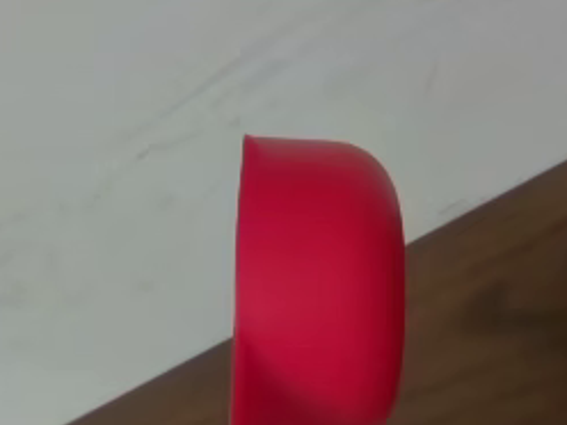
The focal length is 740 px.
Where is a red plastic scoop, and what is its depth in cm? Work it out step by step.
Position in the image: (318, 229)
Edge pixels: (235, 326), (400, 331)
Size in the image = √((400 - 235)² + (331 - 326)²) = 165 px
Physical size ≈ 2.2 cm
Distance from the camera = focal length · physical size / size in the image = 740 · 2.2 / 165 = 9.9 cm
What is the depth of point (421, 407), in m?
0.380
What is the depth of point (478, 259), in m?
0.425
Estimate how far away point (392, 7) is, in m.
0.375
